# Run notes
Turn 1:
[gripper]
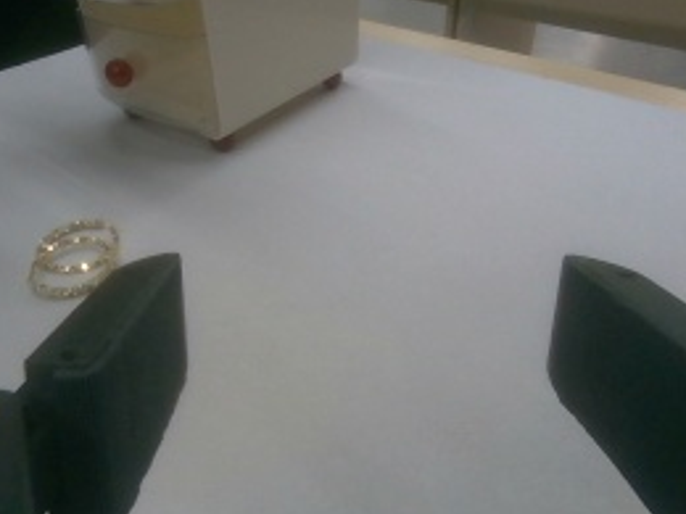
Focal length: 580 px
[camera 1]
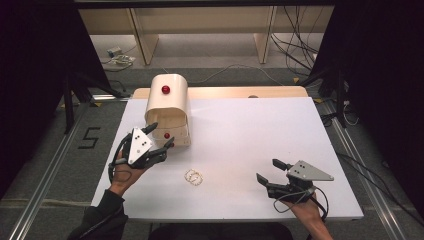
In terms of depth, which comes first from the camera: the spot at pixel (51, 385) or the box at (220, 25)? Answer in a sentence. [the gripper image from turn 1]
Between the spot at pixel (51, 385) and the box at (220, 25), the one that comes first in depth is the spot at pixel (51, 385).

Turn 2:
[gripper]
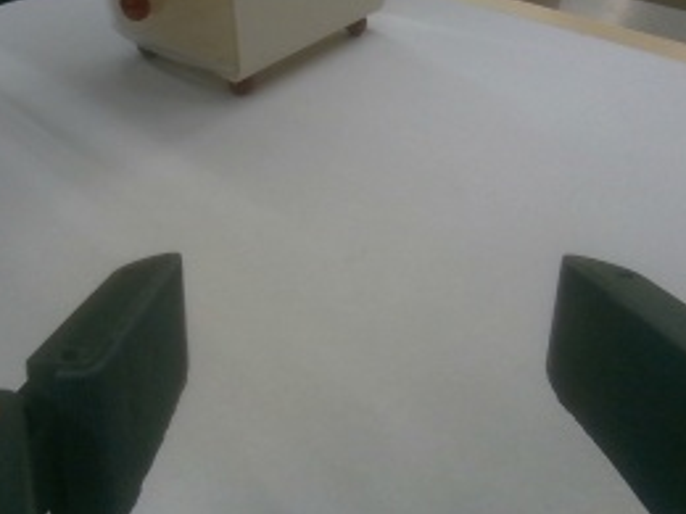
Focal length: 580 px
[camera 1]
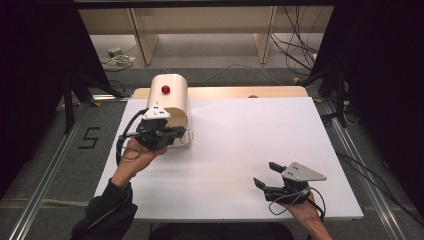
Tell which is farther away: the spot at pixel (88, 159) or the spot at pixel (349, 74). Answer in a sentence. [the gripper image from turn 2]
Depth comparison of the spot at pixel (88, 159) and the spot at pixel (349, 74): the farther is the spot at pixel (349, 74).

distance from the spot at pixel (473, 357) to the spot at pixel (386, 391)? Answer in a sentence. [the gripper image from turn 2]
Going straight from the spot at pixel (473, 357) to the spot at pixel (386, 391) covers 4 centimeters.

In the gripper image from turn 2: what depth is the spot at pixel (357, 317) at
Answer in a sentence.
Seen from the camera, the spot at pixel (357, 317) lies at a depth of 23 centimeters.

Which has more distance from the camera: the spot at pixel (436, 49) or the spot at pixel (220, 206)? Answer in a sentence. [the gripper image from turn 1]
Of the spot at pixel (220, 206) and the spot at pixel (436, 49), the one with the larger depth is the spot at pixel (436, 49).

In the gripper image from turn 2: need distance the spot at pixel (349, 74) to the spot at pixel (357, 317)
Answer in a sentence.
The spot at pixel (349, 74) and the spot at pixel (357, 317) sit about 22 centimeters from each other.

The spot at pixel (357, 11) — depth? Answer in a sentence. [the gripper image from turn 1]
From the look of it, the spot at pixel (357, 11) is 43 centimeters from the camera.

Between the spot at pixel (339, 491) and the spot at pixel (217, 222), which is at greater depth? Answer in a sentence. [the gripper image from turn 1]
Out of the spot at pixel (339, 491) and the spot at pixel (217, 222), the one further from the camera is the spot at pixel (217, 222).

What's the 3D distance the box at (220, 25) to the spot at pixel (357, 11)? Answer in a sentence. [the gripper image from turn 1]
The real-world distance between the box at (220, 25) and the spot at pixel (357, 11) is approximately 14 centimeters.

